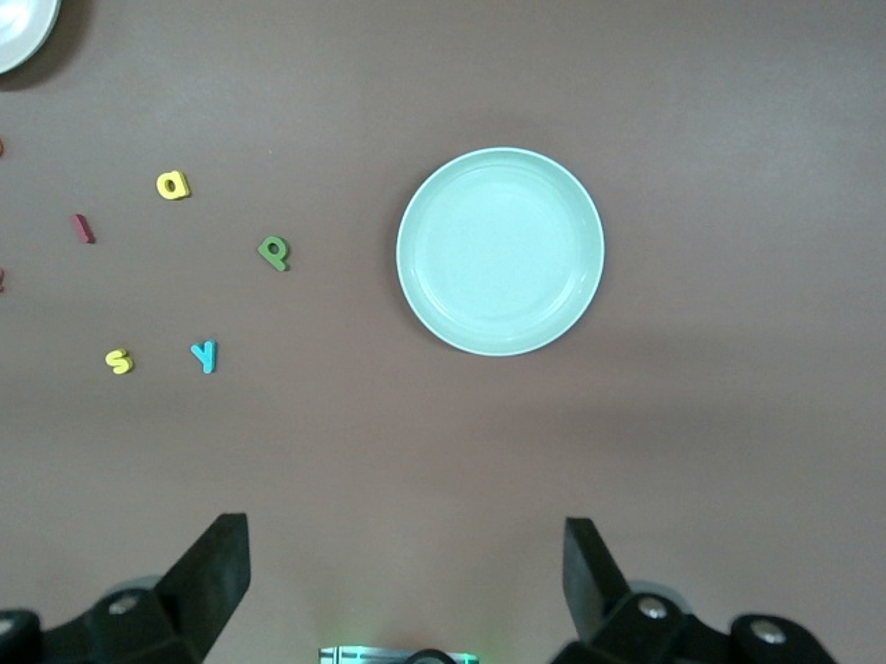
How far must the end effector move forward until its tips are level with the blue plate located at x=500, y=241 (centimeters)?

I'd say 37.8 centimeters.

Sideways move to line up with the blue plate located at x=500, y=241, please. (Unit: centimeters)

Roughly 6.7 centimeters to the right for the blue plate located at x=500, y=241.

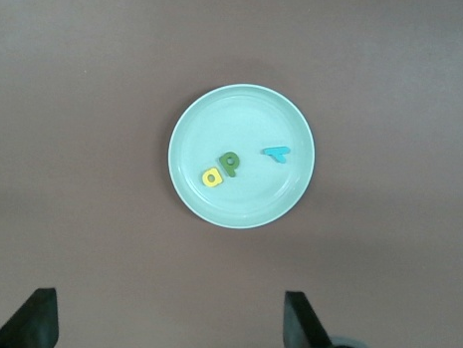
How far must the end effector move forward until its tips are level with the blue plate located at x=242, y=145 (centimeters)?

I'd say 38.0 centimeters.

Sideways move to line up with the blue plate, please. (Unit: centimeters)

Roughly 7.4 centimeters to the right for the blue plate.

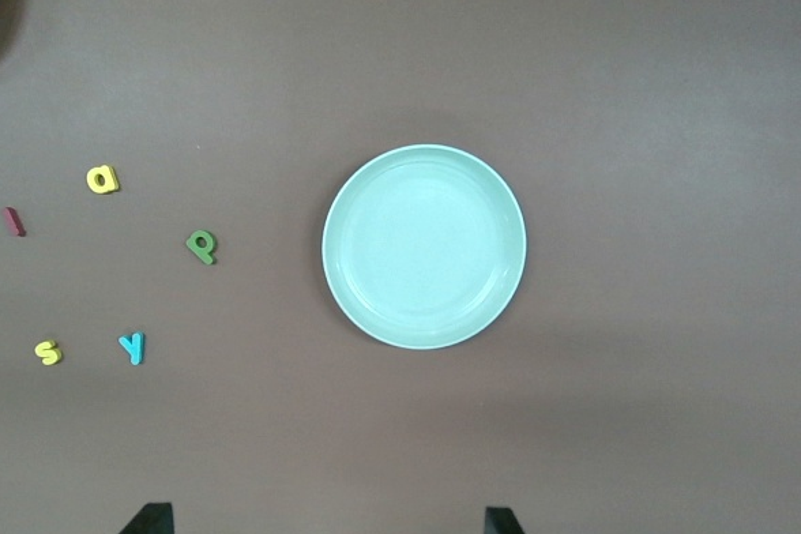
How far must the end effector move forward until its tips are level with the blue plate located at x=424, y=234 (centimeters)?

I'd say 37.9 centimeters.

Sideways move to line up with the blue plate located at x=424, y=234, please. (Unit: centimeters)

Roughly 7.0 centimeters to the right for the blue plate located at x=424, y=234.

